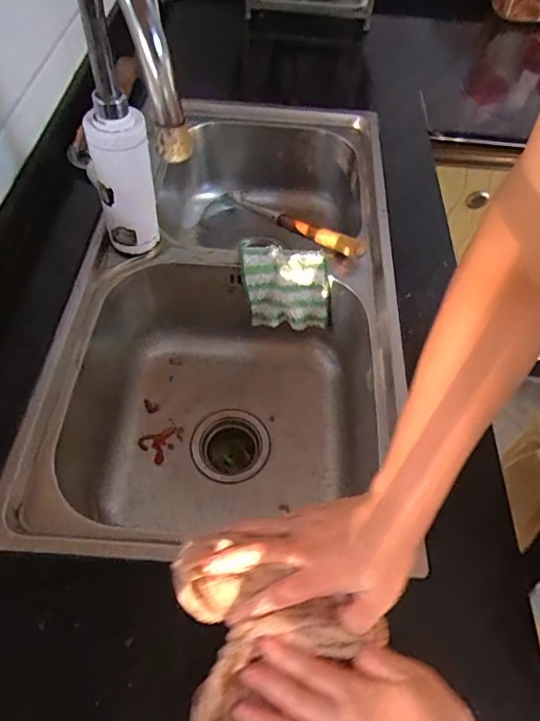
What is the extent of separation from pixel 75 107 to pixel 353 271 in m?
0.476

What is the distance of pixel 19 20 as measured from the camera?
62.6cm

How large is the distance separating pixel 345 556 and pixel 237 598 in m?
0.094

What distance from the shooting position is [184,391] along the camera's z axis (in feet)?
2.563

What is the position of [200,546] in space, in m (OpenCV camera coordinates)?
(-0.058, 0.156, 0.437)

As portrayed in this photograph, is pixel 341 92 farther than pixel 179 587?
Yes

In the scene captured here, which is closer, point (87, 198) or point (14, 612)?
point (14, 612)

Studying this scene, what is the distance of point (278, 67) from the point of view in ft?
3.502

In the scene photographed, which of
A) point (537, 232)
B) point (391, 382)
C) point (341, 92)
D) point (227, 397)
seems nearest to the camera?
point (537, 232)

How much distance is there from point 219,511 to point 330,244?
0.391 meters

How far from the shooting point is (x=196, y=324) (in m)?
0.757

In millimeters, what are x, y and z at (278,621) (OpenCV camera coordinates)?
(7, 201, 404)

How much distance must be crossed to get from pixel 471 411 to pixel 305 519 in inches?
6.61

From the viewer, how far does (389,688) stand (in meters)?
0.361

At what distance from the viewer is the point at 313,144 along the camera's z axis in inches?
34.76

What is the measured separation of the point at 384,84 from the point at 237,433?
933mm

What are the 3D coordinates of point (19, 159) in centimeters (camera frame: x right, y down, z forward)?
(-34.5, -27.7, 69.9)

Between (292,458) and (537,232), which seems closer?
(537,232)

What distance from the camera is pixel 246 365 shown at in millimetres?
787

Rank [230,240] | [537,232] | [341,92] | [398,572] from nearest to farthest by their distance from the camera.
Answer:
[537,232] < [398,572] < [230,240] < [341,92]

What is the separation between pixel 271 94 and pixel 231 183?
345mm

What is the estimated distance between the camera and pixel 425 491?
0.403 m

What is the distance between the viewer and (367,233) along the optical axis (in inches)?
28.10
